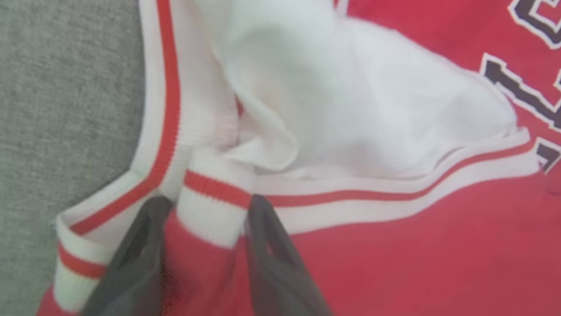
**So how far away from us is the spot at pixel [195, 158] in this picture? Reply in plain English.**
Judging by eye, the spot at pixel [195, 158] is 4.0 in from the camera.

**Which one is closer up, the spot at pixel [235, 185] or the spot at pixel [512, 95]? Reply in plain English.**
Of the spot at pixel [235, 185] and the spot at pixel [512, 95], the one in front from the camera's view is the spot at pixel [235, 185].

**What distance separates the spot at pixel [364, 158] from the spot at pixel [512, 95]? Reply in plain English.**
The spot at pixel [364, 158] and the spot at pixel [512, 95] sit about 3.3 in from each other.

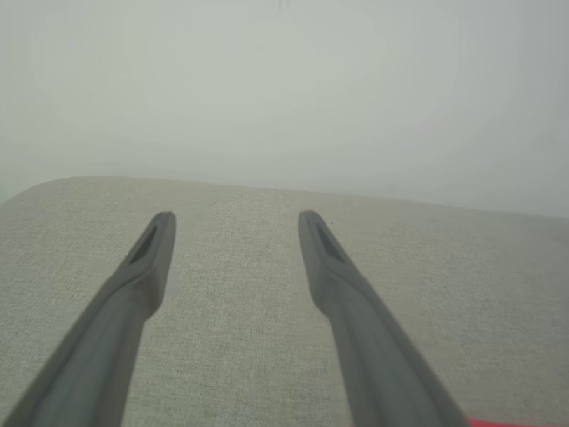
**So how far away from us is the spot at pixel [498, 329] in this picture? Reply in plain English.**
Judging by eye, the spot at pixel [498, 329] is 11.0 in from the camera.

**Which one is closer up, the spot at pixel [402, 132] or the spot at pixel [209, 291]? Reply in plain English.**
Of the spot at pixel [402, 132] and the spot at pixel [209, 291], the one in front from the camera's view is the spot at pixel [209, 291].

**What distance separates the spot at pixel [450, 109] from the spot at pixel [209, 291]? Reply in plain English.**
The spot at pixel [450, 109] and the spot at pixel [209, 291] sit about 22.0 in from each other.

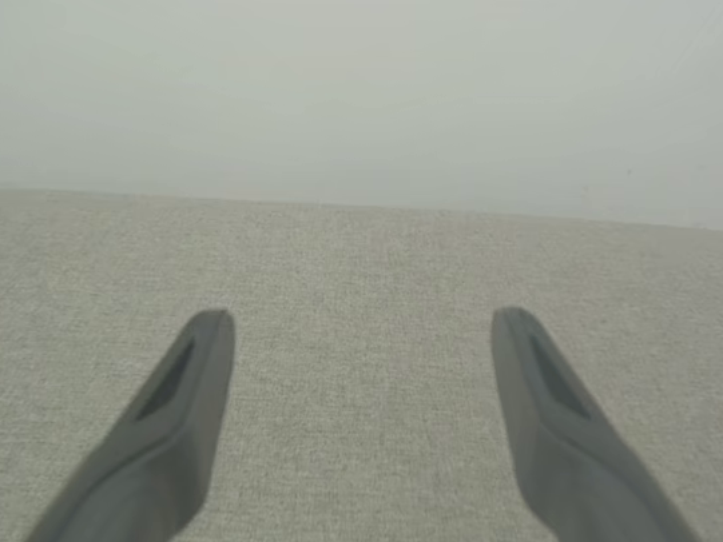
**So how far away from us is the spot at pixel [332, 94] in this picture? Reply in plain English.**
Judging by eye, the spot at pixel [332, 94] is 24.1 in from the camera.

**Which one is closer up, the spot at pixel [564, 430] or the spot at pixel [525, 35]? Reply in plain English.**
Of the spot at pixel [564, 430] and the spot at pixel [525, 35], the one in front from the camera's view is the spot at pixel [564, 430].

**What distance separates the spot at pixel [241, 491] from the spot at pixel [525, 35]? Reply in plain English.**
The spot at pixel [241, 491] and the spot at pixel [525, 35] sit about 19.3 in from each other.

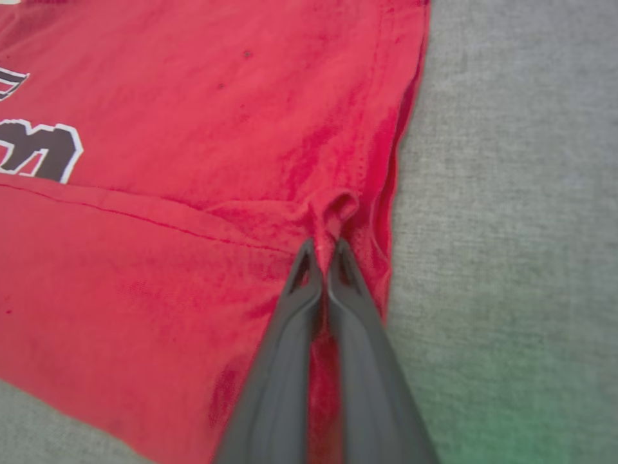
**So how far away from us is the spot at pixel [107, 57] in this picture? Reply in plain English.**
Judging by eye, the spot at pixel [107, 57] is 6.3 in from the camera.

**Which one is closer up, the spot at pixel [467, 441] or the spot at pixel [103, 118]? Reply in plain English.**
Of the spot at pixel [467, 441] and the spot at pixel [103, 118], the one in front from the camera's view is the spot at pixel [467, 441].

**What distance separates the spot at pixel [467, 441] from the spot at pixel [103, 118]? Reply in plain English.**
The spot at pixel [467, 441] and the spot at pixel [103, 118] sit about 7.2 in from each other.

